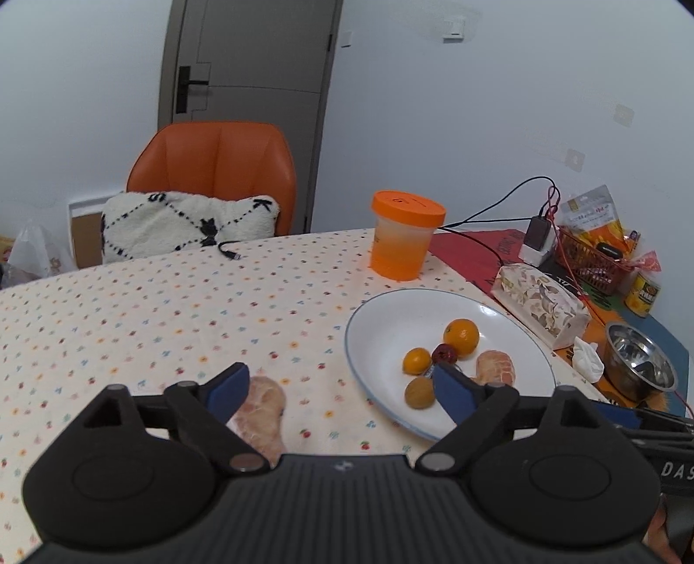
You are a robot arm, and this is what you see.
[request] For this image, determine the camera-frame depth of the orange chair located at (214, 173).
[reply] Roughly 33.0in from the viewpoint.
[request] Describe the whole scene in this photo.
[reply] A robot gripper with two black arms reaches over a table covered in a pale cloth with small colored spots. On the table are a dish of small round items, a container with a bright lid and a cluster of household things at the right. Behind the table are a chair, a grey door and a plain light wall.
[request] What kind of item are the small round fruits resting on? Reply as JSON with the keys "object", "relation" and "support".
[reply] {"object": "small round fruits", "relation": "on", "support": "white plate"}
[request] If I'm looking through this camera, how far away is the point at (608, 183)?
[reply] It's about 23.9in away.
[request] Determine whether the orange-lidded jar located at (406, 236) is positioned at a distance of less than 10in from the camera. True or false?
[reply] False
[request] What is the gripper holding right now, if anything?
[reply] Nothing; its fingers are open.
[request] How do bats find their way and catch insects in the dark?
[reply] Many bats make high-pitched sounds and listen for the echoes that bounce back.
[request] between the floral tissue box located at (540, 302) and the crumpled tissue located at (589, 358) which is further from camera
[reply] The more distant is the floral tissue box.
